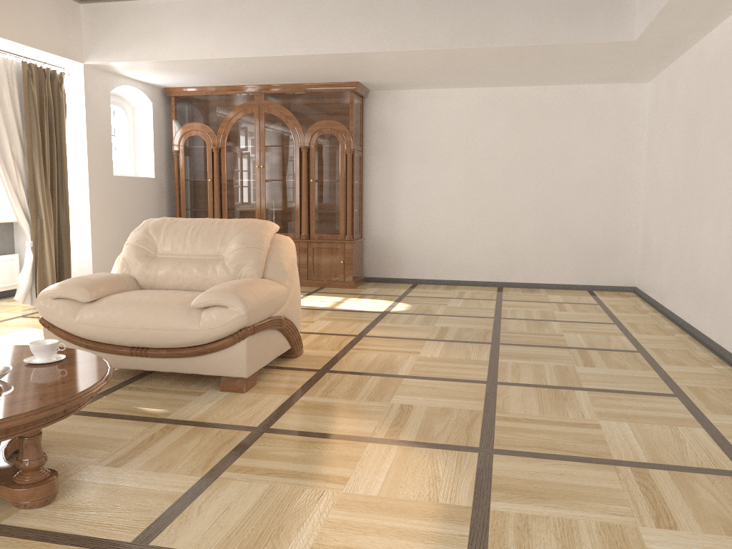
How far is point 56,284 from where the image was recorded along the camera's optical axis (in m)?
3.59

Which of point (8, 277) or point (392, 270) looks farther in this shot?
point (392, 270)

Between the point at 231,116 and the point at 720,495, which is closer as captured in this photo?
the point at 720,495

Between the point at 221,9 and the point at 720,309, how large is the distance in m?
4.80

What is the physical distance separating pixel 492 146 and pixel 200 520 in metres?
6.07

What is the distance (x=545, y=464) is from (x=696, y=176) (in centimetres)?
349

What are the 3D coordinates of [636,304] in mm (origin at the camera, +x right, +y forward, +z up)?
(2691, 6306, -302)

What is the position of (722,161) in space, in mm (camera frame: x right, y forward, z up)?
(2480, 4411, 783)

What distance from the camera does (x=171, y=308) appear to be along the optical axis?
3.43 m

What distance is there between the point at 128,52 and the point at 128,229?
1901 mm

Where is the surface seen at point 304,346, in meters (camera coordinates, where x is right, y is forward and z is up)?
(-0.43, 4.45, -0.50)

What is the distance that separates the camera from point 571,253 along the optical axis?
7272 millimetres

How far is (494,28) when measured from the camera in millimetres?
5278

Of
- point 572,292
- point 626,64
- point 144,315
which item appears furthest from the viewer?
point 572,292

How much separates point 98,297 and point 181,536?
2022mm

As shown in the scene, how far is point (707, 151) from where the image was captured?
476cm

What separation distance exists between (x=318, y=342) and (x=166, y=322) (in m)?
1.41

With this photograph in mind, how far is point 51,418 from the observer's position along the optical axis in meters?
2.05

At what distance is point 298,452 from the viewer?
8.55ft

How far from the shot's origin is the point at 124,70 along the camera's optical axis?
21.1 ft

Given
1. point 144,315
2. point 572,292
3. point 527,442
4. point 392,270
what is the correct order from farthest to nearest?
point 392,270 > point 572,292 > point 144,315 > point 527,442

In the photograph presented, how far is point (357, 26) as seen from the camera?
5.52 m

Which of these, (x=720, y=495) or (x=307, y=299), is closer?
(x=720, y=495)
